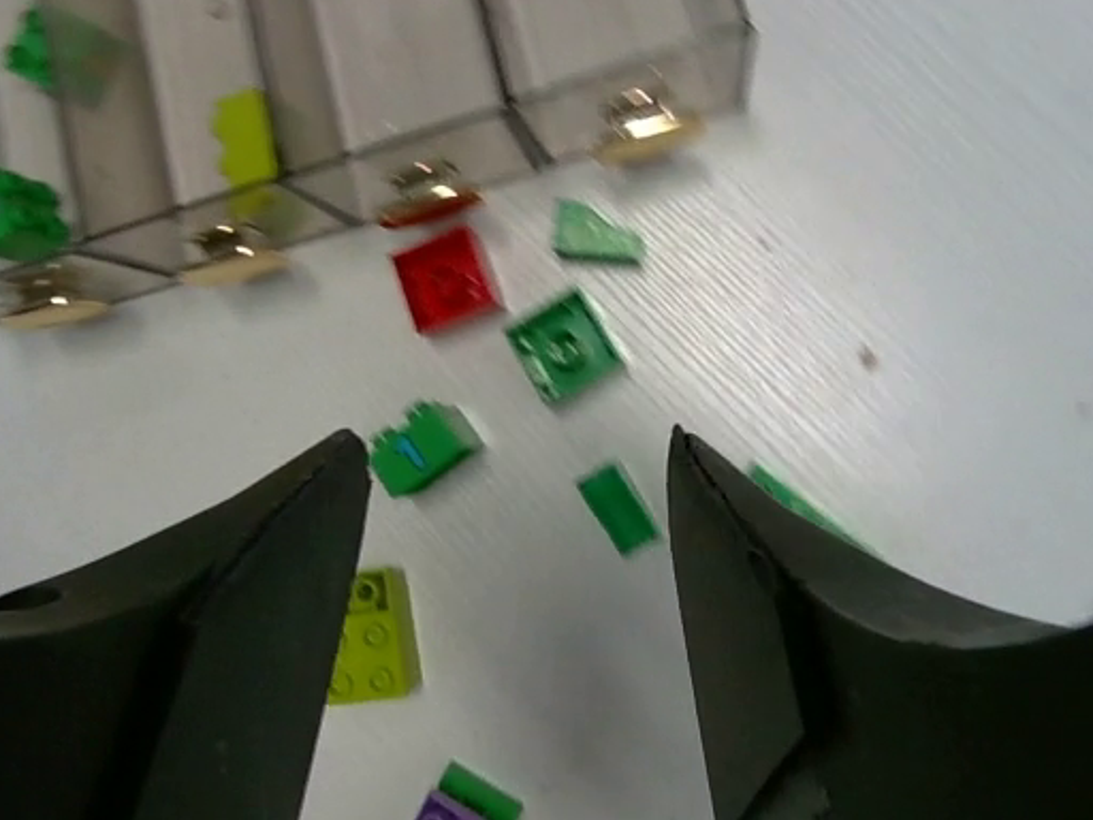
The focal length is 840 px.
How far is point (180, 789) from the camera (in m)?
0.079
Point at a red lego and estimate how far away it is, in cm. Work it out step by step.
Location: (445, 272)
Opposite edges: (431, 239), (460, 322)
Size in the image = sqrt((460 - 431)^2 + (322 - 239)^2) = 88 px
Actual size: about 3.4 cm
Depth = focal length * actual size / size in the image = 840 * 3.4 / 88 = 32.5 cm
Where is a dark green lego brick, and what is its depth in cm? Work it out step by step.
Location: (609, 494)
Opposite edges: (596, 473), (641, 545)
Size in the image = sqrt((641 - 596)^2 + (545 - 473)^2) = 85 px
Actual size: about 3.2 cm
Depth = focal length * actual size / size in the image = 840 * 3.2 / 85 = 31.6 cm
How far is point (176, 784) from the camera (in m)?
0.077
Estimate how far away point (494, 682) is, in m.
0.316
